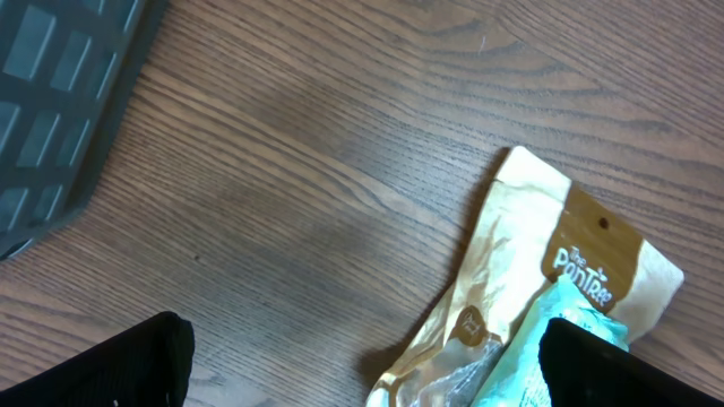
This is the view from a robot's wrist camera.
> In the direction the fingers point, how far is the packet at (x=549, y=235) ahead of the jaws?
11.9 centimetres
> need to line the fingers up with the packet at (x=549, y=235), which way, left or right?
right
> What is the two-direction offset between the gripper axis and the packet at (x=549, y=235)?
11.3 centimetres right / 4.2 centimetres down
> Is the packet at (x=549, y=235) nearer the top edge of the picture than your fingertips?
yes
